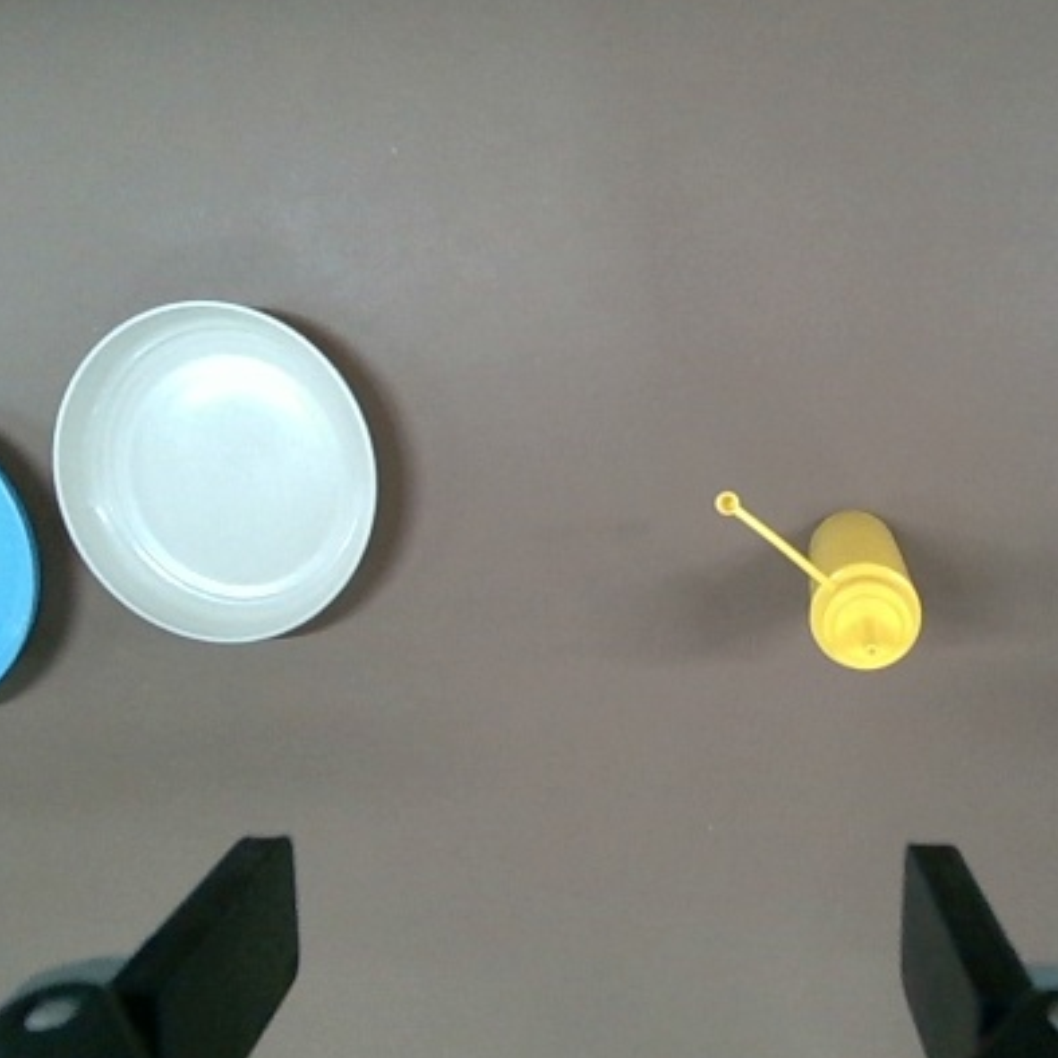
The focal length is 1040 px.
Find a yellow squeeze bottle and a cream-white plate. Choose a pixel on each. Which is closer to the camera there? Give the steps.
Yellow squeeze bottle: at (866, 608), depth ≈ 43.7 cm
Cream-white plate: at (216, 447), depth ≈ 61.1 cm
Comparison: 43.7 < 61.1
Closer to the camera: yellow squeeze bottle
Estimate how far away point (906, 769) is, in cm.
59.8
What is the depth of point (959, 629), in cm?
58.3
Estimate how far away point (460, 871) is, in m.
0.641
